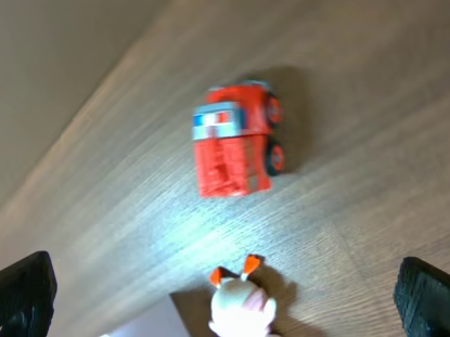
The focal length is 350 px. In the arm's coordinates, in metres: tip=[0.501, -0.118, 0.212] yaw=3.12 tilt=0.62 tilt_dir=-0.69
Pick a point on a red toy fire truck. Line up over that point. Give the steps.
Red toy fire truck: pixel (240, 156)
Where the gripper would land: (364, 169)
Gap right in the picture ≈ -0.082 m
Gap up in the picture ≈ 0.011 m
Picture right, in the arm's axes = (cos(yaw), sin(yaw)) = (cos(3.12), sin(3.12)) = (-1.000, 0.022)
Picture up, in the arm's axes = (-sin(yaw), cos(yaw)) = (-0.022, -1.000)
Move = gap right * picture right + gap up * picture up = -0.082 * (-1.000, 0.022) + 0.011 * (-0.022, -1.000) = (0.082, -0.013) m
New position = tip + move = (0.501, -0.118) + (0.082, -0.013) = (0.583, -0.131) m
Length of the move = sqrt(0.082^2 + (-0.013)^2) = 0.083 m
Lined up before moving (within 0.02 m)? 0.083 >= 0.02, so no
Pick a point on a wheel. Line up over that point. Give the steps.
Wheel: pixel (273, 148)
Where the gripper would land: (364, 169)
Gap right in the picture ≈ -0.073 m
Gap up in the picture ≈ 0.014 m
Picture right, in the arm's axes = (cos(yaw), sin(yaw)) = (cos(3.12), sin(3.12)) = (-1.000, 0.022)
Picture up, in the arm's axes = (-sin(yaw), cos(yaw)) = (-0.022, -1.000)
Move = gap right * picture right + gap up * picture up = -0.073 * (-1.000, 0.022) + 0.014 * (-0.022, -1.000) = (0.073, -0.016) m
New position = tip + move = (0.501, -0.118) + (0.073, -0.016) = (0.574, -0.134) m
Length of the move = sqrt(0.073^2 + (-0.016)^2) = 0.075 m
Lined up before moving (within 0.02 m)? 0.075 >= 0.02, so no
